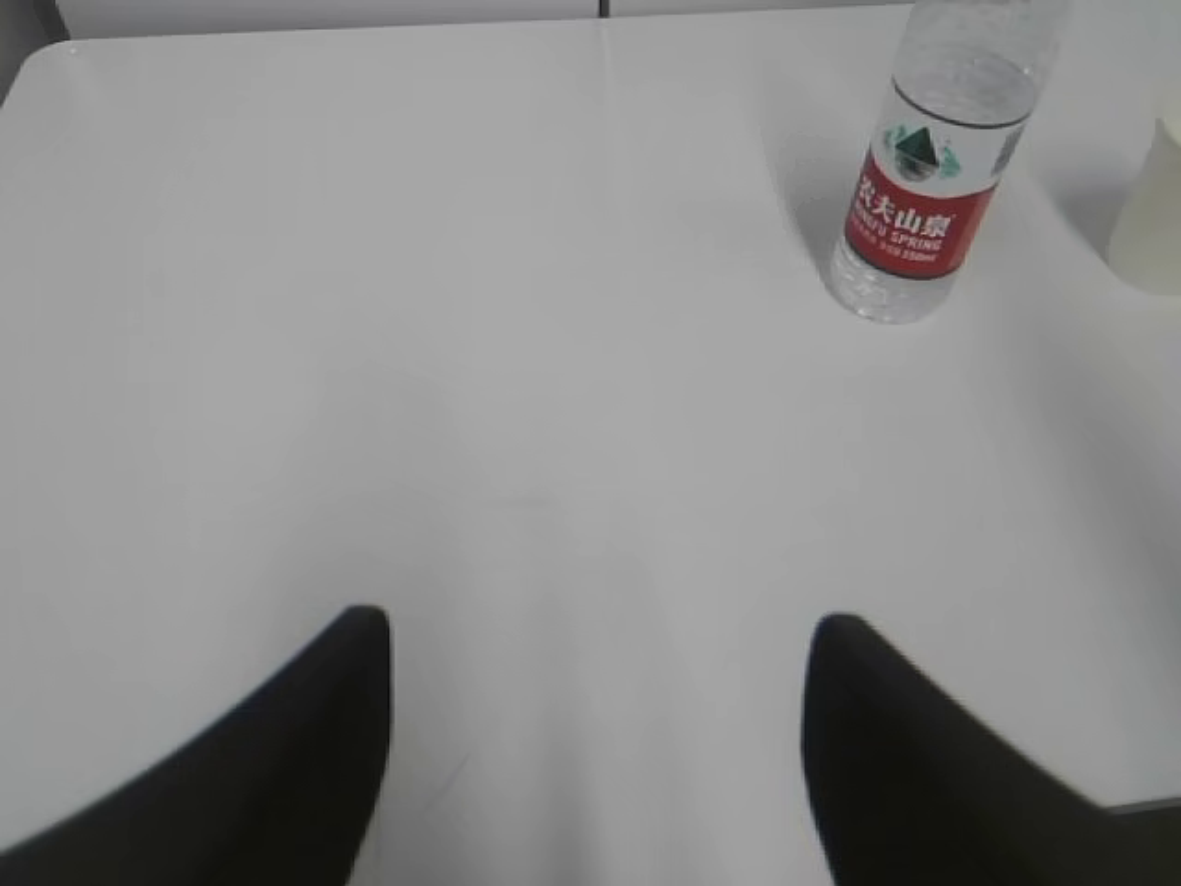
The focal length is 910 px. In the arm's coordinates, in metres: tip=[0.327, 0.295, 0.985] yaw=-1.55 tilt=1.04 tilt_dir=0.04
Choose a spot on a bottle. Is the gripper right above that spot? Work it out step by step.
Bottle: at (927, 176)
Spot straight below the gripper: below the picture
Error right in the picture ≈ 0.138 m
Error up in the picture ≈ 0.278 m
Picture right, in the arm's axes = (cos(yaw), sin(yaw)) = (cos(-1.55), sin(-1.55)) = (0.021, -1.000)
Picture up, in the arm's axes = (-sin(yaw), cos(yaw)) = (1.000, 0.021)
Move = error right * picture right + error up * picture up = 0.138 * (0.021, -1.000) + 0.278 * (1.000, 0.021) = (0.281, -0.132) m
Target = tip + move = (0.327, 0.295) + (0.281, -0.132) = (0.608, 0.163) m
Length of the move = sqrt(0.281^2 + (-0.132)^2) = 0.310 m
Lined up (within 0.02 m)? 0.310 >= 0.02, so no
